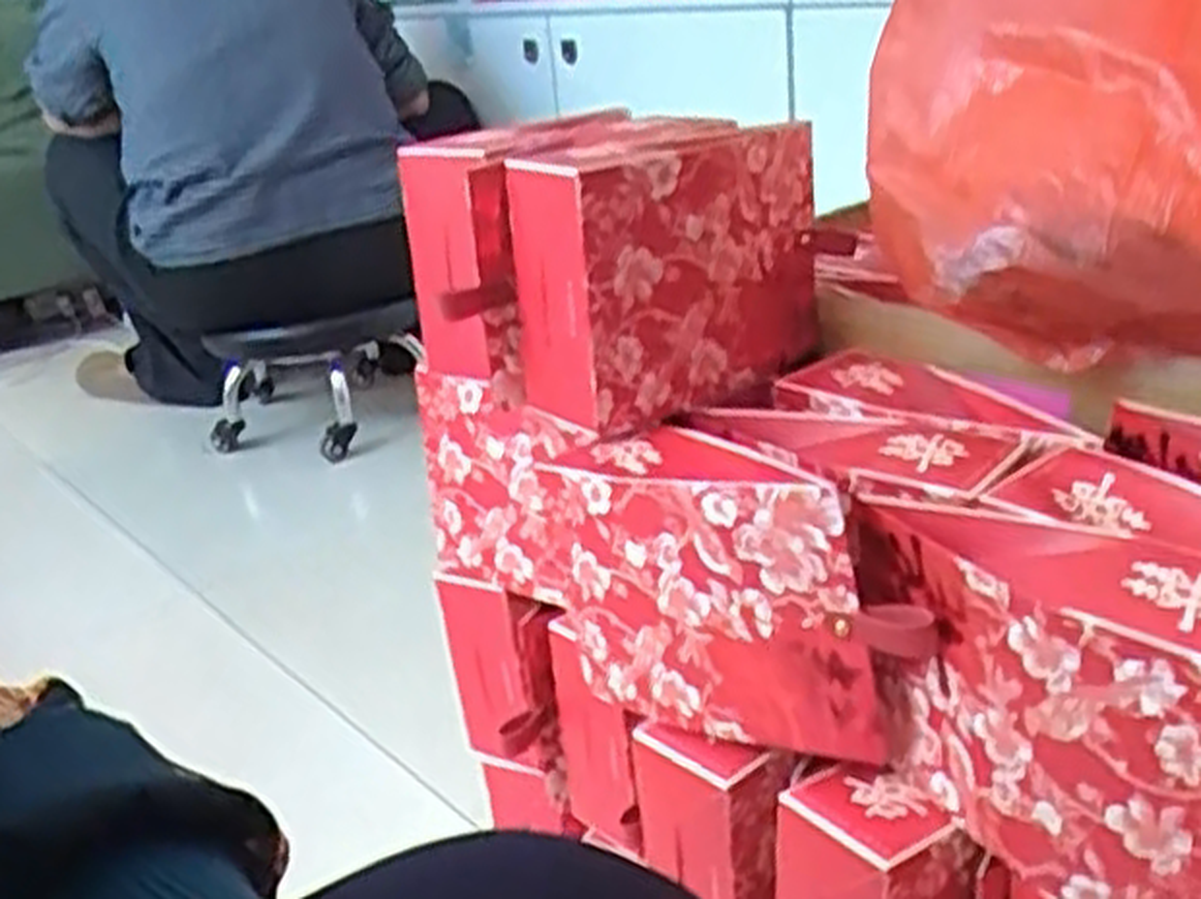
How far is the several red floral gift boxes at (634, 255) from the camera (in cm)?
71.7
